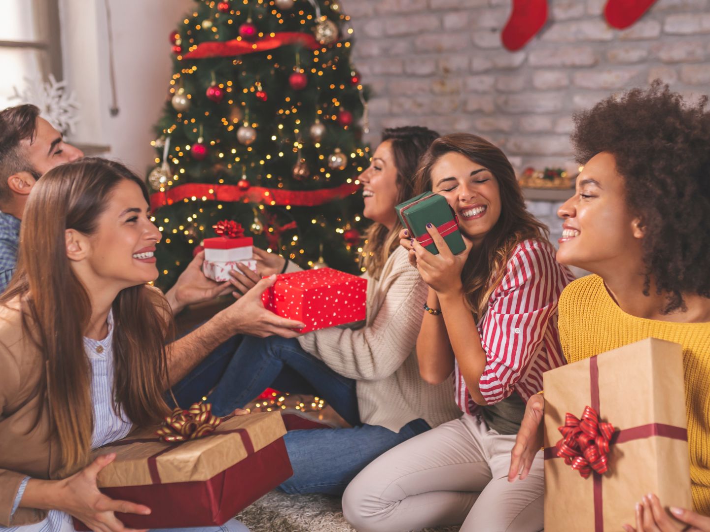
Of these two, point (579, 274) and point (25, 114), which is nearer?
point (25, 114)

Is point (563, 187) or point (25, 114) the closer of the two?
point (25, 114)

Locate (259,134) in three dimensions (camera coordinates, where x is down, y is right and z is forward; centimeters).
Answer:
(-61, -44, 347)

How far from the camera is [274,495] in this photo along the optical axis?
7.20ft

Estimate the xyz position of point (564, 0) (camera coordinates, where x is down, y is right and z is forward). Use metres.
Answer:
(-1.32, 1.04, 3.70)

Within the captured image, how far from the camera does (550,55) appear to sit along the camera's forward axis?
380 centimetres

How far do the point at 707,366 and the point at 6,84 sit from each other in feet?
11.7

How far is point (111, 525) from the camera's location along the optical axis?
4.59 ft

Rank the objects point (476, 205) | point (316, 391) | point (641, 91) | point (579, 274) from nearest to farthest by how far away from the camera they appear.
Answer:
point (641, 91) → point (476, 205) → point (316, 391) → point (579, 274)

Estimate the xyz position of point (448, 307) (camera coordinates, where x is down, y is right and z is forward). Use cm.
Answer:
(10, 22, 172)

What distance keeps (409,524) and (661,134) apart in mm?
1166

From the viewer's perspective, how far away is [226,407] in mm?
2233

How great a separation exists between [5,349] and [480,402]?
1.03 meters

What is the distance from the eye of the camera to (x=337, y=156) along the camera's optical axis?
11.3 ft

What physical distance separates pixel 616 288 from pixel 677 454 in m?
0.36

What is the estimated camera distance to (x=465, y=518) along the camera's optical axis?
1.76 m

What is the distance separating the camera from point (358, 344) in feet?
6.93

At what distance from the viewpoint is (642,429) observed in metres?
1.16

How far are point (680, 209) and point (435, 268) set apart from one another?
58 centimetres

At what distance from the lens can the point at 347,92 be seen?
355 cm

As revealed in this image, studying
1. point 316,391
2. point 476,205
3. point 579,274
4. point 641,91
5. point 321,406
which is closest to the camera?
point 641,91

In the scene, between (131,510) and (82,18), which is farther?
(82,18)

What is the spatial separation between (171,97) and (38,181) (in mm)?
2106
